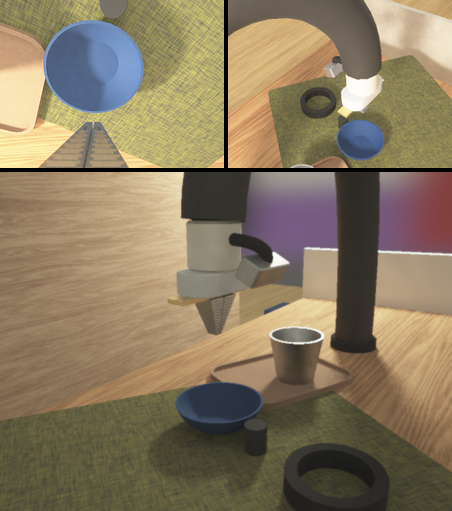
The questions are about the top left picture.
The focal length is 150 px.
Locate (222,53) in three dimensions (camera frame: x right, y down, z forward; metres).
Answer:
(0.152, -0.042, 0.212)

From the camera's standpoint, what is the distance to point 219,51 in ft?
0.691

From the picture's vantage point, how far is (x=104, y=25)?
159mm

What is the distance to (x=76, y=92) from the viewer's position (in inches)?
8.44

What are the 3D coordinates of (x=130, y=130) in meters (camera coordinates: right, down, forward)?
(0.032, 0.082, 0.272)

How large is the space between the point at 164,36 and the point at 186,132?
18.0cm

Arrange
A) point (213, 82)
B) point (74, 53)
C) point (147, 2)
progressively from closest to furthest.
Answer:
1. point (147, 2)
2. point (74, 53)
3. point (213, 82)

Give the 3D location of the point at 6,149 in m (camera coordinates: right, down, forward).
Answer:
(-0.195, 0.120, 0.287)

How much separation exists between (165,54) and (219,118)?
0.519 ft

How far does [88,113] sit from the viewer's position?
0.830 ft

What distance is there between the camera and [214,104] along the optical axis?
0.251m

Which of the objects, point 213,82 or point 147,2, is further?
point 213,82

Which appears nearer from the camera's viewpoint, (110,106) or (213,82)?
(110,106)

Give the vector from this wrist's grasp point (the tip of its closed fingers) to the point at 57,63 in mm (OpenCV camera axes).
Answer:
(-57, -54, 97)

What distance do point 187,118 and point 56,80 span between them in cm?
22.0

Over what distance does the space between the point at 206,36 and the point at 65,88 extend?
0.197 m

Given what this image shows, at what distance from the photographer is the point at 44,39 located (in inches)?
7.78

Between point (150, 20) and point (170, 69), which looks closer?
point (150, 20)

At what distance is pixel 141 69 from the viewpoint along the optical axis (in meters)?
0.182

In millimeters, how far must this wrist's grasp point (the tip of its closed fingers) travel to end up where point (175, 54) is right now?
166

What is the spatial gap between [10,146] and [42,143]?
0.060 metres

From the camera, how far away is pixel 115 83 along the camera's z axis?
21.9 cm

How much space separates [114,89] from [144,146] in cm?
14.4

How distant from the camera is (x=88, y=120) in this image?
0.260 m

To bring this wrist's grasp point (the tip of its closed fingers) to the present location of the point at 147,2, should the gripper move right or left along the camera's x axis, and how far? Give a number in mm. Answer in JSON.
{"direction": "right", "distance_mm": 53}

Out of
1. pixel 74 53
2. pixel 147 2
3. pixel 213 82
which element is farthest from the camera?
pixel 213 82
